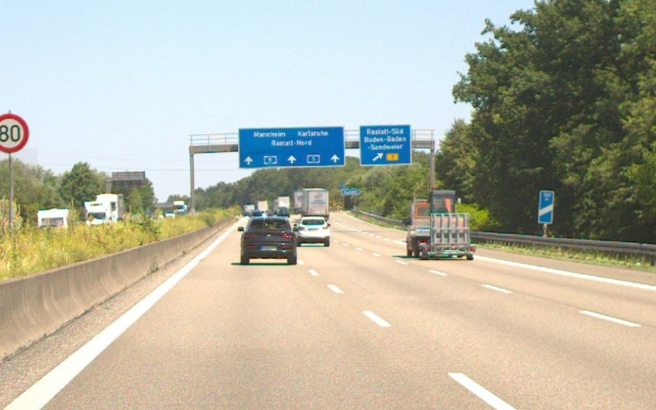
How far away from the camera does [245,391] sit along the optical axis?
23.7m

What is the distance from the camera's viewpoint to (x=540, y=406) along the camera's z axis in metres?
21.5

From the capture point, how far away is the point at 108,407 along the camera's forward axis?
69.6 feet

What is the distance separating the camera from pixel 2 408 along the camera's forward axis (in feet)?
68.9

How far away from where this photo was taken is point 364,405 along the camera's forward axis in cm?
2204

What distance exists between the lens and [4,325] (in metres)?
27.0

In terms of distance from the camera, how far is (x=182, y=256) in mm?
73696

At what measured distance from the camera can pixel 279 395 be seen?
2316 centimetres

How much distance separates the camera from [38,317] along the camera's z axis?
102 ft

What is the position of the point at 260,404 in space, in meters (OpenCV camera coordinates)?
(-0.60, 1.76, 22.05)
